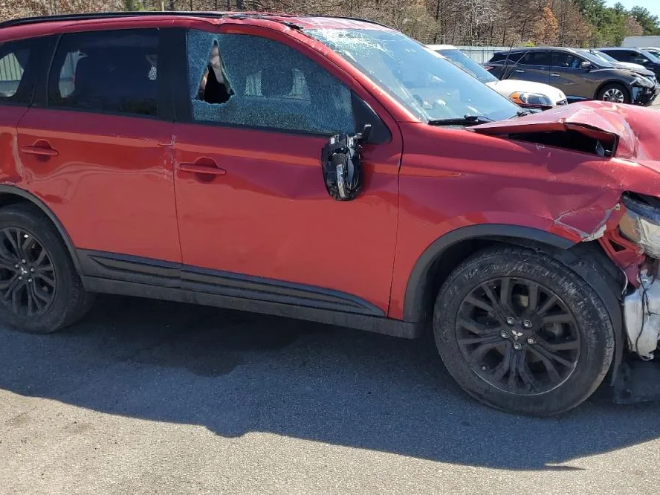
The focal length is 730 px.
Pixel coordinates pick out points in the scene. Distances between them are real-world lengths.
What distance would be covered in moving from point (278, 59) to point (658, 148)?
2.11m

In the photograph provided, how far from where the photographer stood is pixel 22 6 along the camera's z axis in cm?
2775

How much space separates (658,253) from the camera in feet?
10.2

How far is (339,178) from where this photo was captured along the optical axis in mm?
3537

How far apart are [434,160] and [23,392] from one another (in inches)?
99.3

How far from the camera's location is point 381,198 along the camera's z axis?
3.57m

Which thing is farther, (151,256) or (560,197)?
(151,256)

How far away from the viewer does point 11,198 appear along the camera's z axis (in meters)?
4.79

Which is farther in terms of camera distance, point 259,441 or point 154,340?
point 154,340

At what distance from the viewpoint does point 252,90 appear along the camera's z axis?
3945mm

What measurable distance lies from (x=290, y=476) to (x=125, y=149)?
210cm

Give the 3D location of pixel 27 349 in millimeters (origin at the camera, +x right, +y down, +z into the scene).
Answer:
(-1846, 625, 4610)

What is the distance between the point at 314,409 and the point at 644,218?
1827 millimetres

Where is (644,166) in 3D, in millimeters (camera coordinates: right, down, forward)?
(1406, -360, 3200)

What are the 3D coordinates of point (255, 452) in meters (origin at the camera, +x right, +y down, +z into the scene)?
(-0.34, 0.92, 3.34)

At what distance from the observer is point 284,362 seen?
14.0 ft

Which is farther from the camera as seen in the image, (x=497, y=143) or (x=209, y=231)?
(x=209, y=231)

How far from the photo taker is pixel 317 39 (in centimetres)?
389

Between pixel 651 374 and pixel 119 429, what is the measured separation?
2.57 m

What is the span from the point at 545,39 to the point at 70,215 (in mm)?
66199

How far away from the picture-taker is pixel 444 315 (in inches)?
142

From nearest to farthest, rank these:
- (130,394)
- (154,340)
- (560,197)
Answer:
(560,197), (130,394), (154,340)

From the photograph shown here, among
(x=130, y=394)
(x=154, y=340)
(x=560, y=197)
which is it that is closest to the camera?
(x=560, y=197)
